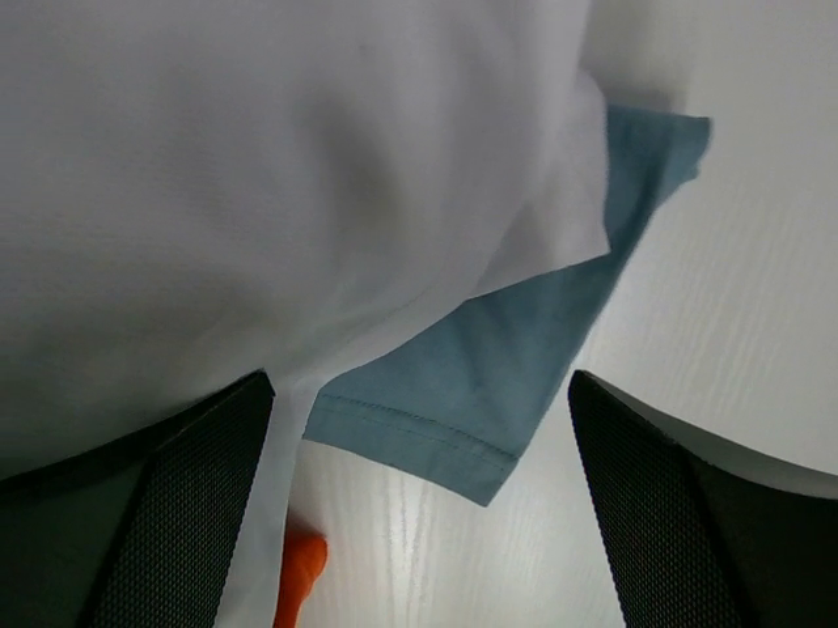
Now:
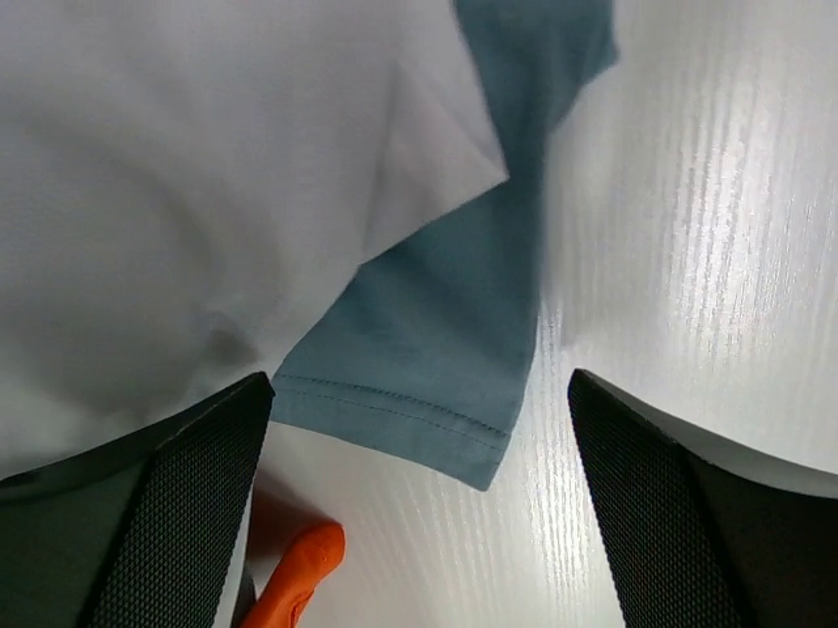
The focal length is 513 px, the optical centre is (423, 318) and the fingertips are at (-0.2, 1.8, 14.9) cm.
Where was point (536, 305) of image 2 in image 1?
[574, 354]
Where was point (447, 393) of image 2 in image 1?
[471, 420]
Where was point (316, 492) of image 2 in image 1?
[312, 505]
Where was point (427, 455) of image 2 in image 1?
[439, 473]
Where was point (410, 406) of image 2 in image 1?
[434, 429]
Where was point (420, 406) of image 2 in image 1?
[443, 429]
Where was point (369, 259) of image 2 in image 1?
[477, 296]
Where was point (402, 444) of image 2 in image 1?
[418, 462]
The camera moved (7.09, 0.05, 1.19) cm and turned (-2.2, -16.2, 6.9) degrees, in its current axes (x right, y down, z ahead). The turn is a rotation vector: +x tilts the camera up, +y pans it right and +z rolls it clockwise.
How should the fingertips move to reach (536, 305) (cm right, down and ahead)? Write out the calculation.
In image 1: (574, 354)
Lens distortion: small
With the camera's turn undone = (574, 354) rotated by (2.2, 16.2, -6.9) degrees = (753, 307)
Shift in x = 753 - 536 = 217 px
Pixels from centre = 753 - 423 = 330 px
Depth = (focal length * move right - pixels from centre * move ahead) / shift = (513 * 7.09 - 330 * 1.19) / 217 = (3637.17 - 392.7) / 217 = 3244.47 / 217 = 15.0 cm
Right of the camera = (x - centre x) * depth / focal length = (536 - 423) * 15.0 / 513 = 3.3 cm
Down from the camera = (y - centre y) * depth / focal length = (305 - 318) * 15.0 / 513 = -0.4 cm
Offset = (right, down, depth) - fingertips = (3.3, -0.4, 15.0) - (-0.2, 1.8, 14.9) = (3.5, -2.2, 0.1) cm
Between the fingers? no
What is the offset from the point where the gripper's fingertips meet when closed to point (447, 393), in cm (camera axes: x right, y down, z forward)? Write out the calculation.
In image 1: (471, 420)
Lens distortion: small
With the camera's turn undone = (471, 420) rotated by (2.2, 16.2, -6.9) degrees = (636, 390)
Shift in x = 636 - 447 = 189 px
Pixels from centre = 636 - 423 = 213 px
Depth = (focal length * move right - pixels from centre * move ahead) / shift = (513 * 7.09 - 213 * 1.19) / 189 = (3637.17 - 253.47) / 189 = 3383.7 / 189 = 17.9 cm
Right of the camera = (x - centre x) * depth / focal length = (447 - 423) * 17.9 / 513 = 0.8 cm
Down from the camera = (y - centre y) * depth / focal length = (393 - 318) * 17.9 / 513 = 2.6 cm
Offset = (right, down, depth) - fingertips = (0.8, 2.6, 17.9) - (-0.2, 1.8, 14.9) = (1.0, 0.8, 3.0) cm
Between the fingers? no
